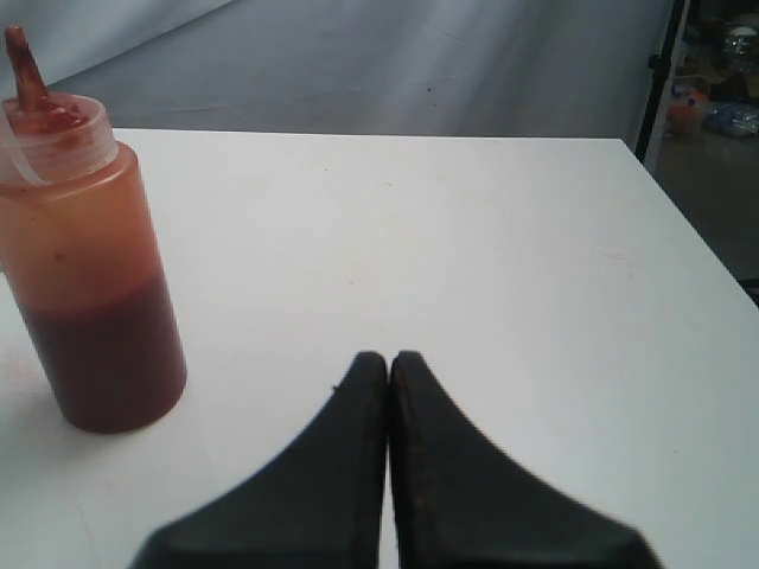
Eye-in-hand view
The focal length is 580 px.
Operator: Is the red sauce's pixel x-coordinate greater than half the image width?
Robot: No
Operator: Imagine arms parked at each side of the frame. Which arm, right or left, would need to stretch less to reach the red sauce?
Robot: Left
